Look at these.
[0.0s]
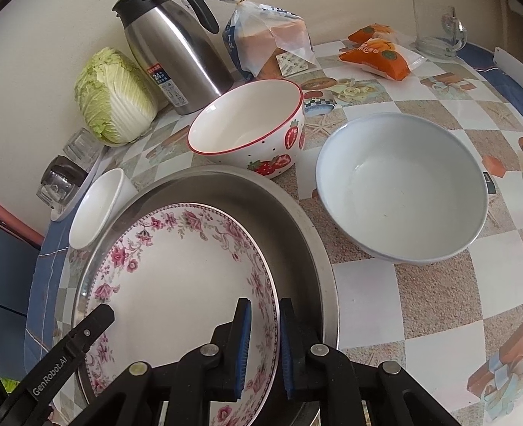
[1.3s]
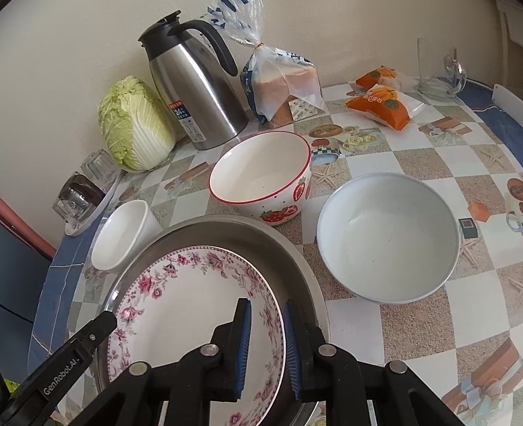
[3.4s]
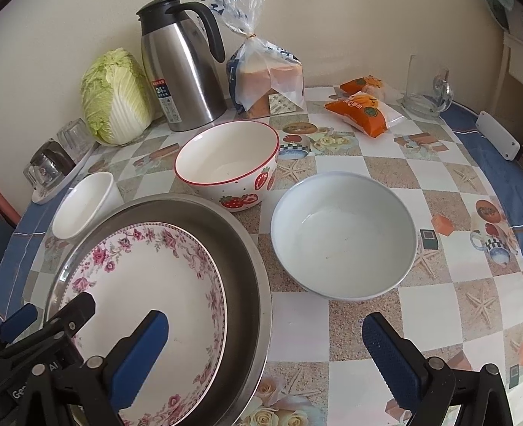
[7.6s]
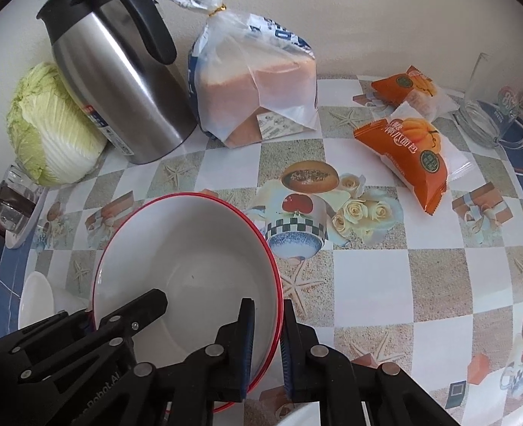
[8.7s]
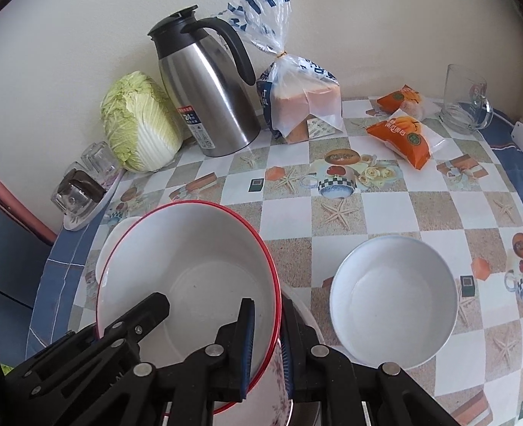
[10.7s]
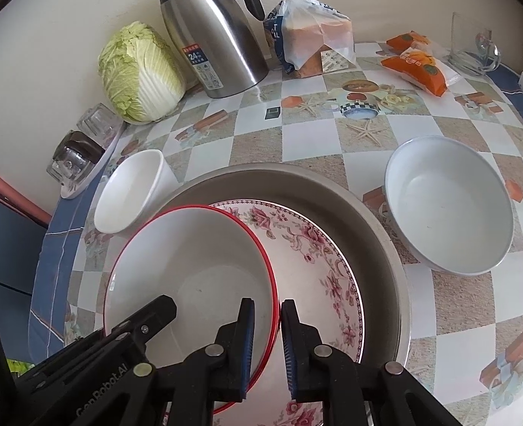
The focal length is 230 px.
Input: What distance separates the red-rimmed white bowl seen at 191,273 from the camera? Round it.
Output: About 17 centimetres.
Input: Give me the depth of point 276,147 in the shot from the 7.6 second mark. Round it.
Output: About 25 centimetres.
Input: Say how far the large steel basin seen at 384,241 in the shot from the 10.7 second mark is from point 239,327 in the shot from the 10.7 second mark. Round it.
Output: About 10 centimetres.
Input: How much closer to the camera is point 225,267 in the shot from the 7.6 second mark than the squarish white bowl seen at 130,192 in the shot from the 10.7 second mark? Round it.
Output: 13 centimetres.
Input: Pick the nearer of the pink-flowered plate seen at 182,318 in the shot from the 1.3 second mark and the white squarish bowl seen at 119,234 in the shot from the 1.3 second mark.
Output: The pink-flowered plate.
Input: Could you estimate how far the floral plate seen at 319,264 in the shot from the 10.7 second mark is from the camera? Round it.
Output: About 15 centimetres.
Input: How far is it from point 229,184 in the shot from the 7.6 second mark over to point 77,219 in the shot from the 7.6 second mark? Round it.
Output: About 25 centimetres.
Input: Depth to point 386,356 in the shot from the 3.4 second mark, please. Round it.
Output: About 7 centimetres.
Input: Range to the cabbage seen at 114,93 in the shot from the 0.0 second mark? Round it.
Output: About 32 centimetres.
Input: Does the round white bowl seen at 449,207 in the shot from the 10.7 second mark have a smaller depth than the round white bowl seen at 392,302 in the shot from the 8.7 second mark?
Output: Yes.
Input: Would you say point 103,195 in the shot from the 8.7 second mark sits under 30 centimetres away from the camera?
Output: No.
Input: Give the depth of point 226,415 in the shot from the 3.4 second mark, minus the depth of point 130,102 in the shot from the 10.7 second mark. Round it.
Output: -25 centimetres.
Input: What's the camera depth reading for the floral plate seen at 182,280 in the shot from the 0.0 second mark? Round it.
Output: About 17 centimetres.
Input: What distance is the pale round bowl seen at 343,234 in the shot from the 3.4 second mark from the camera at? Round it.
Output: About 20 centimetres.
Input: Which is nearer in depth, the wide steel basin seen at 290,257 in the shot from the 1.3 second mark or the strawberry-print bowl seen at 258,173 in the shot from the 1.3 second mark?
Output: The wide steel basin.
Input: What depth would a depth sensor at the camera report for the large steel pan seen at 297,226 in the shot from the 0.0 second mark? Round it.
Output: About 12 centimetres.
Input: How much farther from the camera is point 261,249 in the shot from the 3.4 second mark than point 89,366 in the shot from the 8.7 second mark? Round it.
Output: 17 centimetres.
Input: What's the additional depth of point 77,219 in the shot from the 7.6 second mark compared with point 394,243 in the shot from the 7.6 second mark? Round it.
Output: About 10 centimetres.
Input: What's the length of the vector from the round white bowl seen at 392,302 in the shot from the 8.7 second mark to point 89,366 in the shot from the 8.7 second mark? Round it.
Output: About 23 centimetres.
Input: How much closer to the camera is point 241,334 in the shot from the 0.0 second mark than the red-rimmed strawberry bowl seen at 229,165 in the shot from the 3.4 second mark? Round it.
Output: 23 centimetres.
